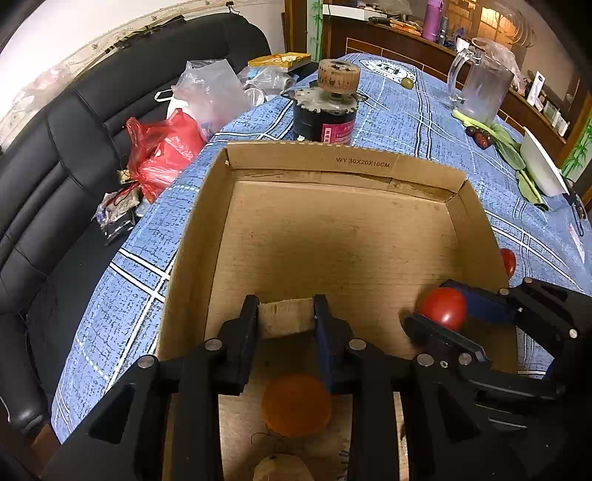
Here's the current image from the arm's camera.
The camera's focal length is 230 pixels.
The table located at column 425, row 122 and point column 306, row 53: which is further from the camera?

point column 306, row 53

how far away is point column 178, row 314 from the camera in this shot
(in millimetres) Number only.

101

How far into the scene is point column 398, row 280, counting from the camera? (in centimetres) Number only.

13.8

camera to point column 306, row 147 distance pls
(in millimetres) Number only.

147

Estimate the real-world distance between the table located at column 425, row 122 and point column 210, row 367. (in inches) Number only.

13.8

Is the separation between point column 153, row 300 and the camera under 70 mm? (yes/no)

no

